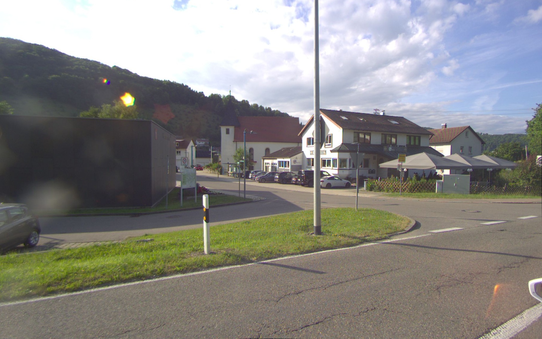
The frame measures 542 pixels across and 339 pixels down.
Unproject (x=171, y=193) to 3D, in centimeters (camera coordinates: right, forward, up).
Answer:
(-916, 2501, -190)

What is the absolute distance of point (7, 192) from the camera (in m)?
17.1

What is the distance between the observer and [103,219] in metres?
13.8

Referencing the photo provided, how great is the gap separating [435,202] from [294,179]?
2140cm

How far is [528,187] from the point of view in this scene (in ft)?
75.7

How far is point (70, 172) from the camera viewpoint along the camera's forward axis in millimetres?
17854

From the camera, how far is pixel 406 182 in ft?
82.5

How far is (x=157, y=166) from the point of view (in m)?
21.3

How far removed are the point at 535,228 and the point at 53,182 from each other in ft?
77.5

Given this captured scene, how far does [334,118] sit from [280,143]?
104 ft

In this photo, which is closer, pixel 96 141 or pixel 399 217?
pixel 399 217

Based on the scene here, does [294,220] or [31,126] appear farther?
[31,126]

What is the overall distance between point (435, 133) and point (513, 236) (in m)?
50.8

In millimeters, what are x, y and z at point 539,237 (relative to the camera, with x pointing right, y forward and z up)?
(6597, 6875, -1562)

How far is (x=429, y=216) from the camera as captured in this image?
10587mm

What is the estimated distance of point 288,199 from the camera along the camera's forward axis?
59.6 ft

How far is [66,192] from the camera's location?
703 inches

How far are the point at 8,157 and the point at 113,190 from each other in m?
6.15

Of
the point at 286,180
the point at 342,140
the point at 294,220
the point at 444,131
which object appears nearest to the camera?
the point at 294,220

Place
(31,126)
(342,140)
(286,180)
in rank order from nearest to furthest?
(31,126) < (342,140) < (286,180)

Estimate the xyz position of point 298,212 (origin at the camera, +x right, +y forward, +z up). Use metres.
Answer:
(1.14, 12.37, -1.75)

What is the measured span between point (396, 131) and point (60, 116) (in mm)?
37534
